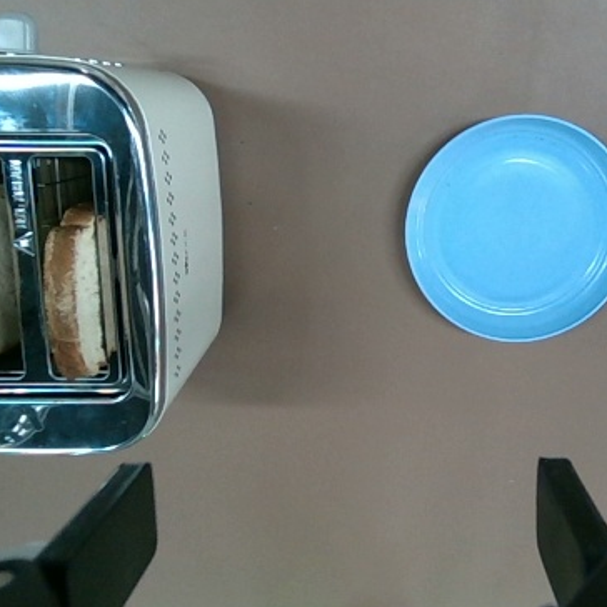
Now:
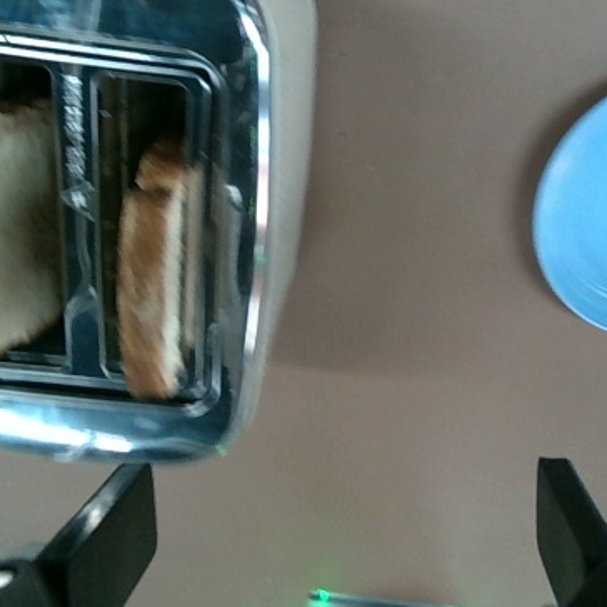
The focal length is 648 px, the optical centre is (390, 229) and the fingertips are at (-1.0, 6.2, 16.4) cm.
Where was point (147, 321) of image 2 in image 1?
[65, 311]
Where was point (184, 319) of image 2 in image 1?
[104, 325]
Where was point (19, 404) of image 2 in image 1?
out of view
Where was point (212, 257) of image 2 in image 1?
[120, 277]
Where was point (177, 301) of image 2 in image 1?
[90, 302]
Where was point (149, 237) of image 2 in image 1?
[62, 252]
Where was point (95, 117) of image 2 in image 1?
[32, 186]
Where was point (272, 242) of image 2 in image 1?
[166, 264]
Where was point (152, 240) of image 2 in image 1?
[65, 254]
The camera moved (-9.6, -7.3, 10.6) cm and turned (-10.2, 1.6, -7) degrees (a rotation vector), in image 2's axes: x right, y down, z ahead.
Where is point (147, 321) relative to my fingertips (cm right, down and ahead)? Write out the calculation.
In image 1: (65, 311)
Lens distortion: small
With the camera's turn undone = (65, 311) rotated by (10.2, -1.6, 7) degrees = (42, 154)
Shift in y = 154 − 321 = -167 px
Pixels from centre = 154 − 229 = -75 px
Depth = (focal length × move down − pixels from centre × move ahead) / shift = (648 × (-7.3) − (-75) × 10.6) / (-167) = (-4730.4 − (-795)) / (-167) = -3935.4 / (-167) = 23.6 cm
Right of the camera = (x − centre x) × depth / focal length = (147 − 390) × 23.6 / 648 = -8.8 cm
Down from the camera = (y − centre y) × depth / focal length = (321 − 229) × 23.6 / 648 = 3.4 cm
From the fingertips = (right, down, depth) − fingertips = (-8.8, 3.4, 23.6) − (-1.0, 6.2, 16.4) = (-7.8, -2.8, 7.2) cm
Is that point where the fingertips would close? no
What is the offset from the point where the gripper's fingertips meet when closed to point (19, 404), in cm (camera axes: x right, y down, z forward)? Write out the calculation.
In image 1: out of view, so can't triangulate
Depth ≈ 29.9 cm
Right of the camera ≈ -17.3 cm
Down from the camera ≈ 8.2 cm
From the fingertips = (right, down, depth) − fingertips = (-17.3, 8.2, 29.9) − (-1.0, 6.2, 16.4) = (-16.3, 2.0, 13.5) cm
Is that point where the fingertips would close? no
